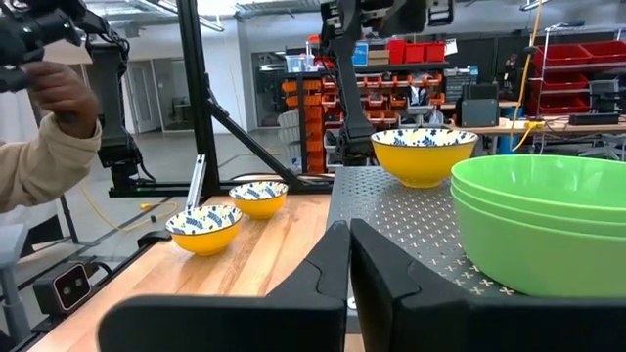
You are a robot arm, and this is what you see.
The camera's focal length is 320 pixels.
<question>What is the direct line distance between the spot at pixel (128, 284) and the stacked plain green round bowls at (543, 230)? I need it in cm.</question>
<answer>About 50 cm.</answer>
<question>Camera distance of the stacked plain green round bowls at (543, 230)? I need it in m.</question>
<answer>It's about 0.15 m away.</answer>
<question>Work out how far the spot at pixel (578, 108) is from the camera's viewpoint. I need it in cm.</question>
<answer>I'd estimate 376 cm.</answer>
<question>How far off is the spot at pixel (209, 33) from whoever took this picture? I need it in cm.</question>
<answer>It's roughly 476 cm from the lens.</answer>
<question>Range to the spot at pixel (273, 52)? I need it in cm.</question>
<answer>482 cm.</answer>
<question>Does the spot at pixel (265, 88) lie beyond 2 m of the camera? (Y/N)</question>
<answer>Y</answer>
